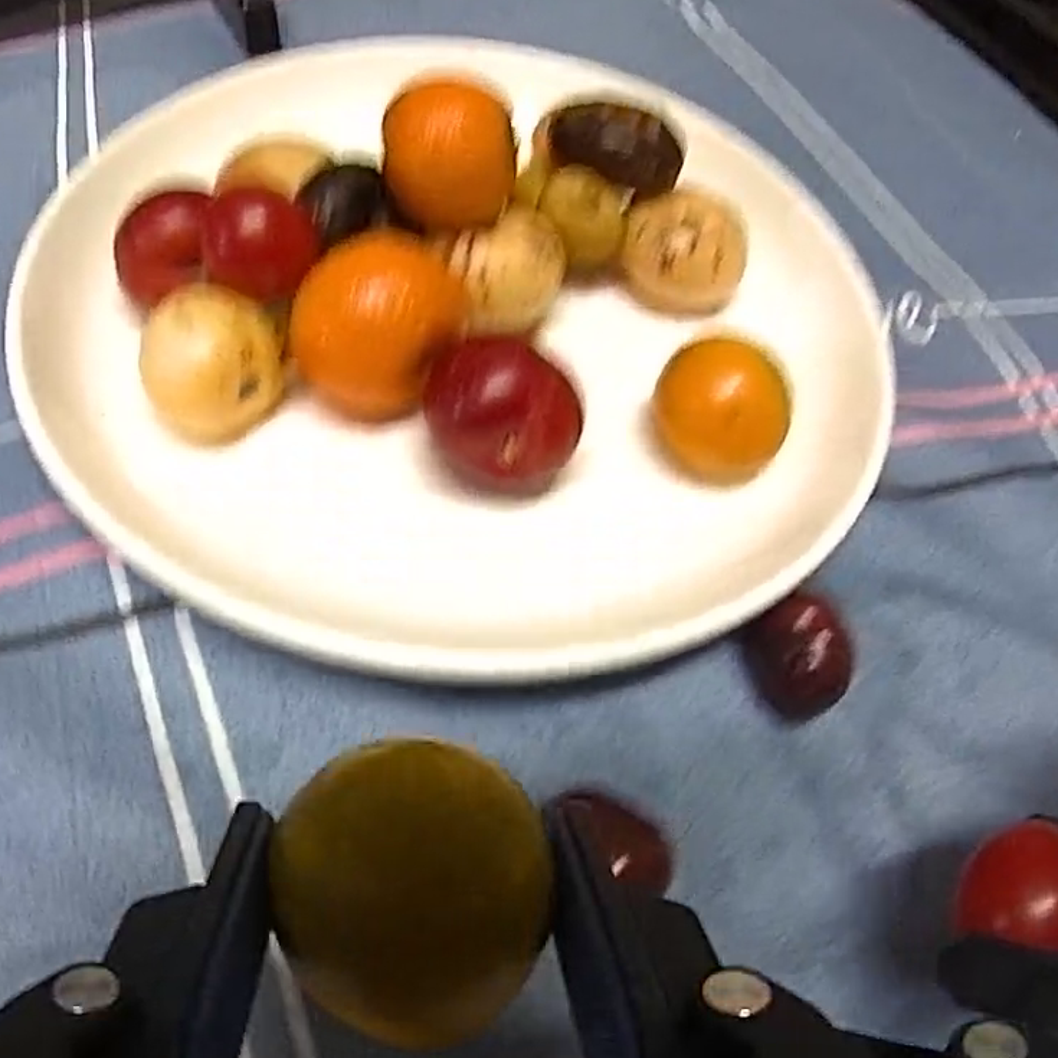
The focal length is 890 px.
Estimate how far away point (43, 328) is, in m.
0.220
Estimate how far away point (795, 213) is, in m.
0.257
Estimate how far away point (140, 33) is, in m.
0.363
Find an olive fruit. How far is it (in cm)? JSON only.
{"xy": [412, 891], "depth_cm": 9.8}
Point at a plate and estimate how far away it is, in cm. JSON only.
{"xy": [265, 564], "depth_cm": 20.8}
